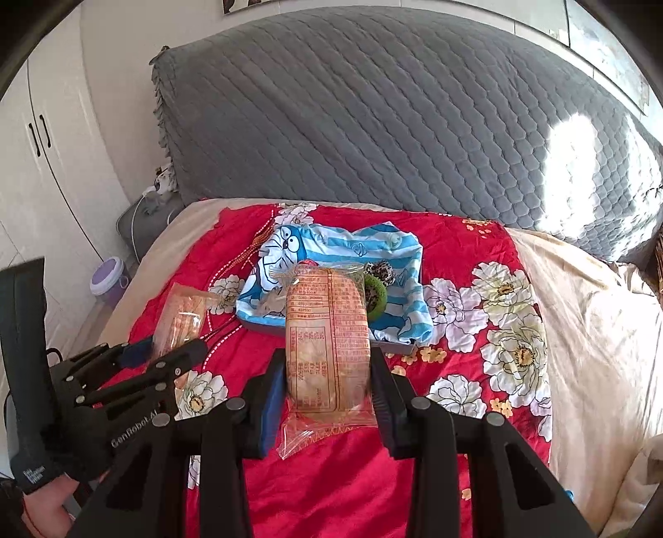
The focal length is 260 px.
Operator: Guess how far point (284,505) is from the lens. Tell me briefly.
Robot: The z-distance from the camera to point (284,505) is 0.250 meters.
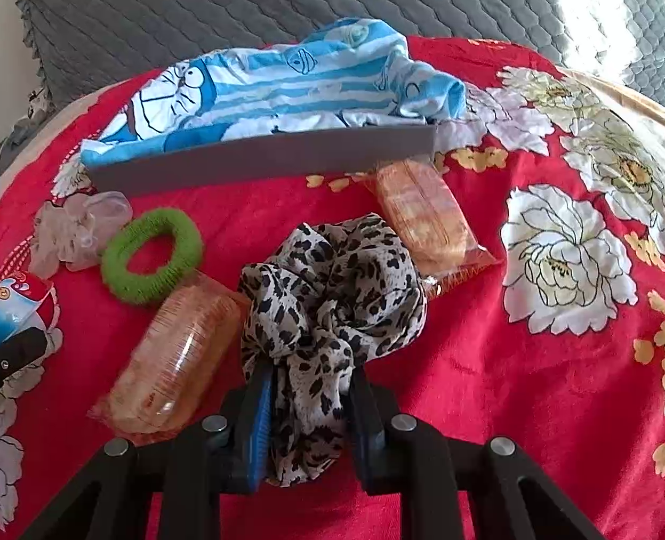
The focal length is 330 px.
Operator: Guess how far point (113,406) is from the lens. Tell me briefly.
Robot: The z-distance from the camera to point (113,406) is 0.114 meters.
